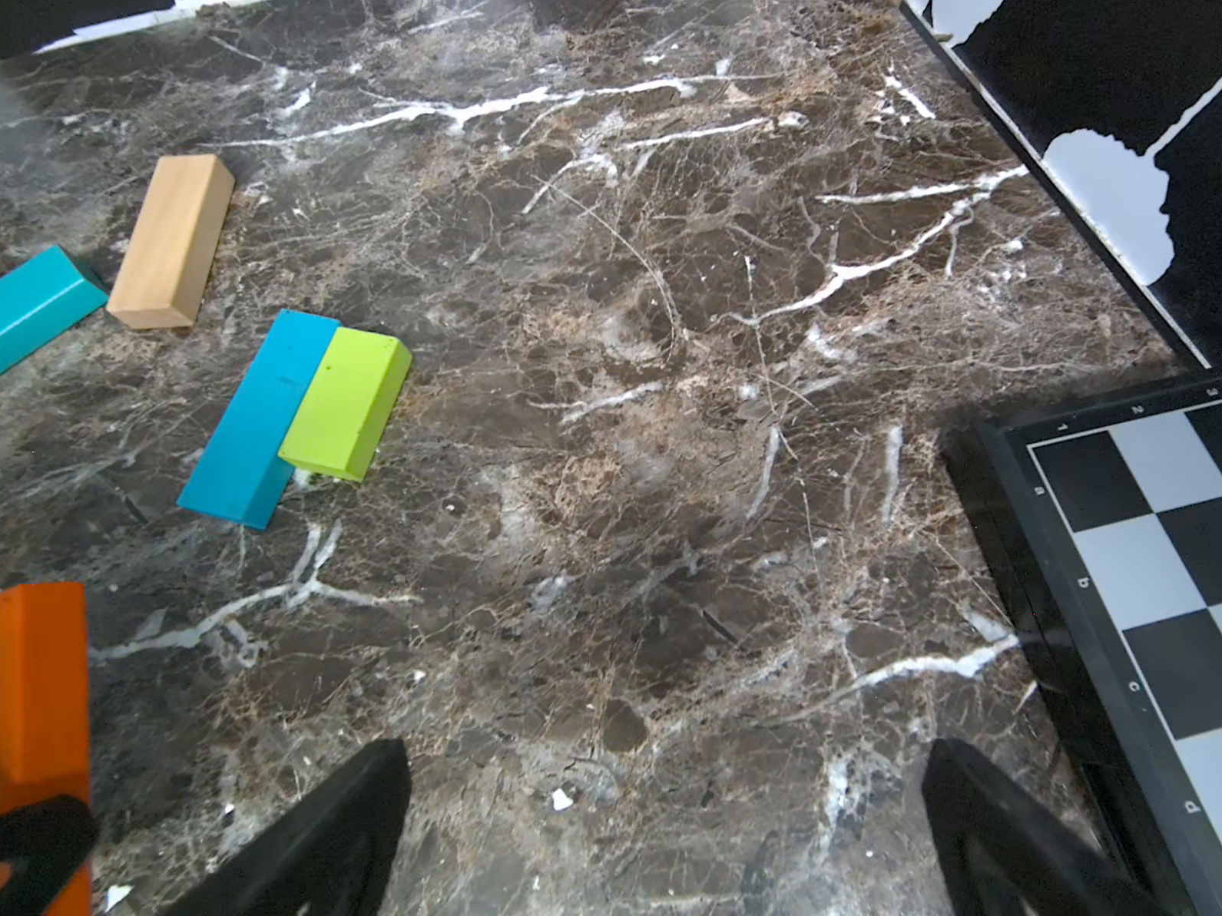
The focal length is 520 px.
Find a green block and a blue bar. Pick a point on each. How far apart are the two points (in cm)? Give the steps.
Green block: at (343, 411), depth ≈ 22.0 cm
Blue bar: at (241, 476), depth ≈ 21.0 cm
Offset in the image plane ≈ 4.3 cm
Depth offset = 22.0 − 21.0 = 1.0 cm
Straight-line distance = √(offset in the image plane² + depth offset²) = √(4.3² + 1.0²) = 4.4 cm
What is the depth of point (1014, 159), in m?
0.287
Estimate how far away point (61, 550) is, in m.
0.213
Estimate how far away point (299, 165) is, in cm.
28.8
